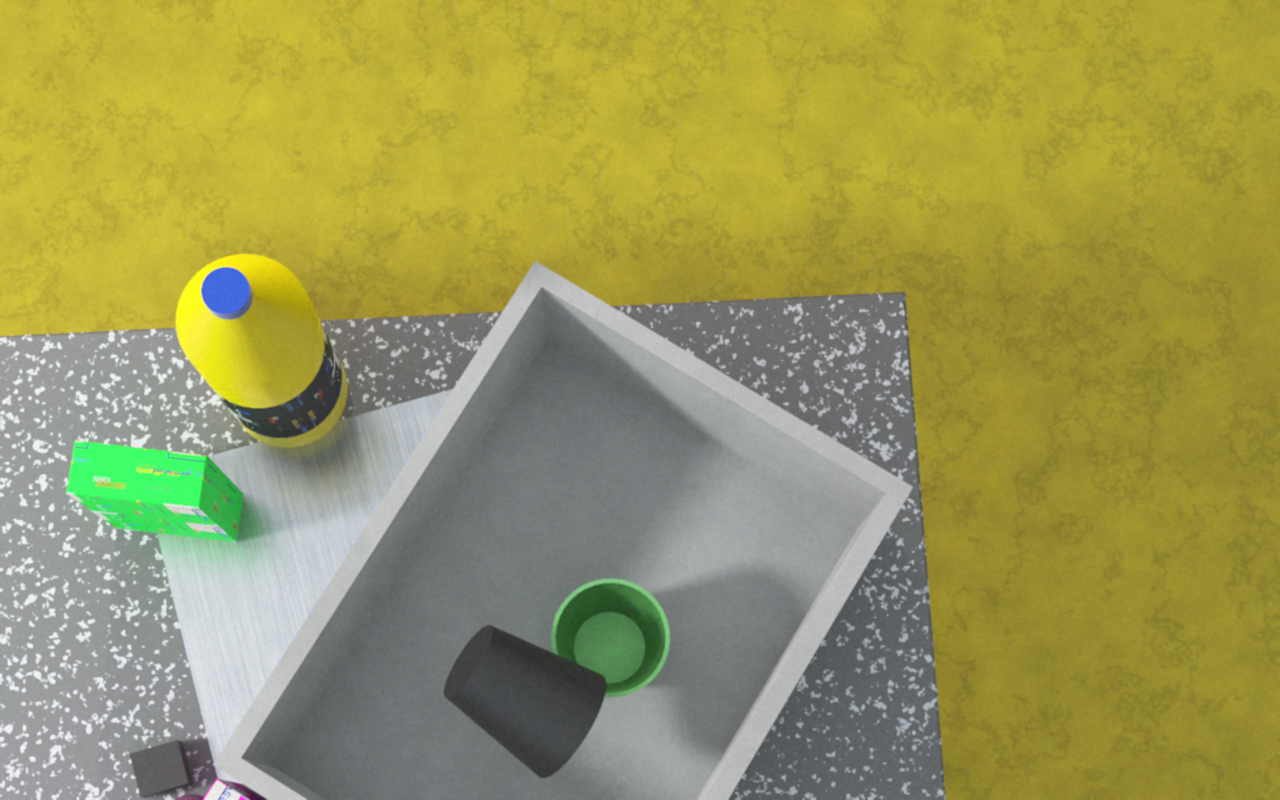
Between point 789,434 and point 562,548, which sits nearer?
point 789,434

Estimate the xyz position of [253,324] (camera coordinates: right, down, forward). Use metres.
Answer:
(-0.244, -0.048, 1.457)

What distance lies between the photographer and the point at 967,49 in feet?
8.620

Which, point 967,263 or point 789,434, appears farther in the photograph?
point 967,263

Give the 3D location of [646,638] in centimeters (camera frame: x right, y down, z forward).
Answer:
(0.5, 17.4, 168.6)

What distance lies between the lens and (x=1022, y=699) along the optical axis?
248.5 centimetres

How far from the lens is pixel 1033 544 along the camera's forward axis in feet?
8.262

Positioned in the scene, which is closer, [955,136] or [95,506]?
[95,506]

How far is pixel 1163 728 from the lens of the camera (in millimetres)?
2483

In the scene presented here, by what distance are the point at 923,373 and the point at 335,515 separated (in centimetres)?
100.4

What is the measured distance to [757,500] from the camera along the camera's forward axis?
1721 millimetres

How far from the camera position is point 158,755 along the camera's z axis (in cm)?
165.6

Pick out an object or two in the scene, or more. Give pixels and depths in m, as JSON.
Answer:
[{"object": "cup", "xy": [526, 697], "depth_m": 1.532}, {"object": "box", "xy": [155, 491], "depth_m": 1.546}]

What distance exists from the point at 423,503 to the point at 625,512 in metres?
0.167

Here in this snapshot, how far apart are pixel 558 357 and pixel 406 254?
0.860 metres

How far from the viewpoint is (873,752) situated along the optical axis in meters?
1.690

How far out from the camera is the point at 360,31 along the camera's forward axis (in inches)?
102.96

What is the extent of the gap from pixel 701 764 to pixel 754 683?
71mm
